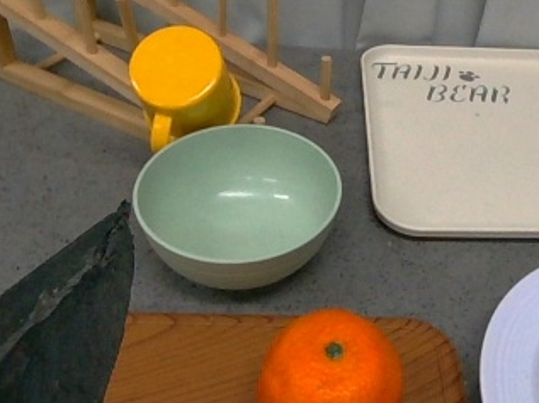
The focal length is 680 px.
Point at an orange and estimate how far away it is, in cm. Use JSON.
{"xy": [330, 391], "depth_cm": 30.4}
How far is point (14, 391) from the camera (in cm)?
6.9
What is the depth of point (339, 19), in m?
0.712
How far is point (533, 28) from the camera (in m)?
0.707
